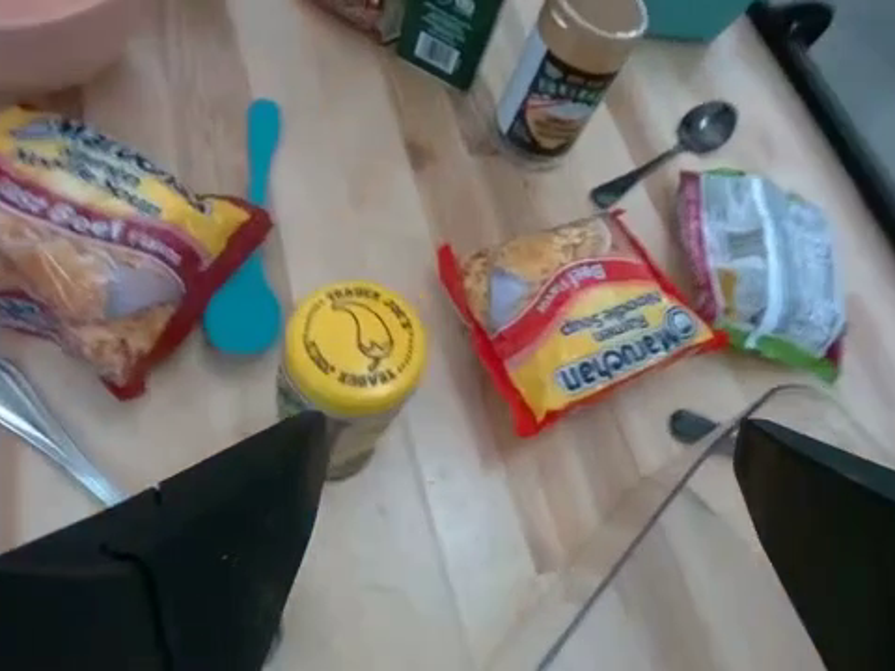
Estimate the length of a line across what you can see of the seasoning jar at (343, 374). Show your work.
Real span ~ 4.4 cm
Opposite edges: (286, 338), (398, 409)
Apparent span = sqrt((398 - 286)**2 + (409 - 338)**2) = 133 px
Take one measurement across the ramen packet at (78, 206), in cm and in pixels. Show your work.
Real span ~ 9.5 cm
Opposite edges: (15, 328), (113, 140)
Apparent span = sqrt((113 - 15)**2 + (328 - 140)**2) = 212 px
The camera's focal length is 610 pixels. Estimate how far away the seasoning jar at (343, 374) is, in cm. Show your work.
Depth = focal length * real span / apparent span = 610 * 4.4 / 133 = 20.2 cm
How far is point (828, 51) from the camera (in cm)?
252.0
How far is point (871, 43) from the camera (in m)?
2.669
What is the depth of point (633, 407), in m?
0.359
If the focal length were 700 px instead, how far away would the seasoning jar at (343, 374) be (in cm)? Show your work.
Depth = focal length * real span / apparent span = 700 * 4.4 / 133 = 23.2 cm
